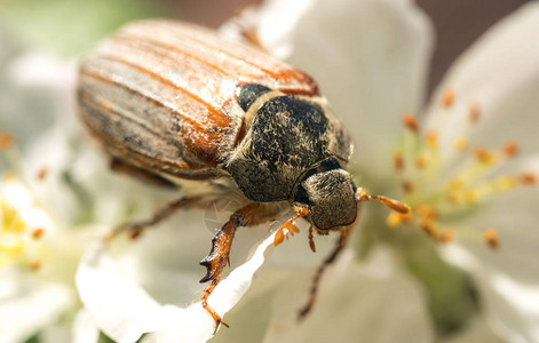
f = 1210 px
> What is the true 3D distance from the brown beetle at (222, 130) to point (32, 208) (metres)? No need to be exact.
Estimated: 0.02 m.
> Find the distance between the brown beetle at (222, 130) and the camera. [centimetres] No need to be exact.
Roughly 7 cm.
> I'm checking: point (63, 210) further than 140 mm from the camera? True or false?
false
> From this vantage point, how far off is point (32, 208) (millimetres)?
The depth is 88 mm.
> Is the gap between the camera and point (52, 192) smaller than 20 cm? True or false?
true
